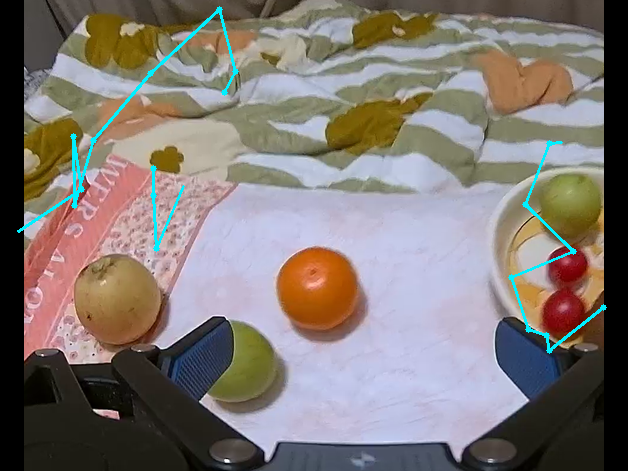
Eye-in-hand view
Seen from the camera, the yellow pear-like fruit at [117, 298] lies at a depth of 30.5cm.
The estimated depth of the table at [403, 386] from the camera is 27.6cm.
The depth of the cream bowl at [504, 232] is 32.2cm.
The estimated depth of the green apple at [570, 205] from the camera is 29.9cm.
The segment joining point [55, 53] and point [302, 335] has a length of 164.6cm.
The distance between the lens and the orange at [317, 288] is 29.3cm.
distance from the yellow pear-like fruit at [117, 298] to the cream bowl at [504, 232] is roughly 29.8cm
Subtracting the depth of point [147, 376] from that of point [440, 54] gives 85.5cm.
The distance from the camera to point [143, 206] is 45.7cm.
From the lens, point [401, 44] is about 101.3cm away.
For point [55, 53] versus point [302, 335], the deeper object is point [55, 53].
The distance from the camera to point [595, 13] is 109.5cm.
